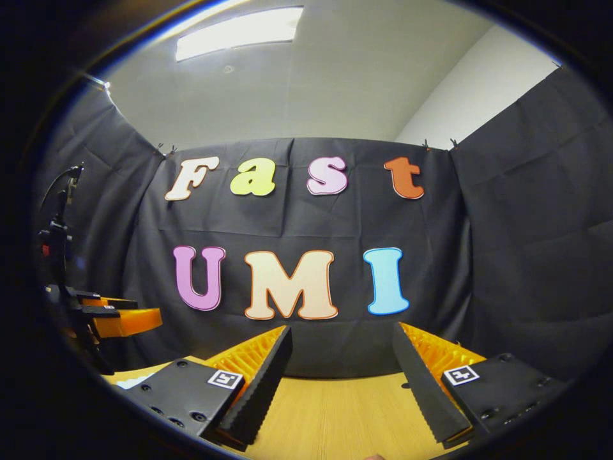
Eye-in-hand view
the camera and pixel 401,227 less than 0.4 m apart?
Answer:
no
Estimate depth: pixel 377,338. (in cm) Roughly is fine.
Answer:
66
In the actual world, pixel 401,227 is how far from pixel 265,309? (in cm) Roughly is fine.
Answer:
69
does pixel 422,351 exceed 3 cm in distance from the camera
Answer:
yes
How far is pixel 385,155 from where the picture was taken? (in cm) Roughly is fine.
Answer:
97
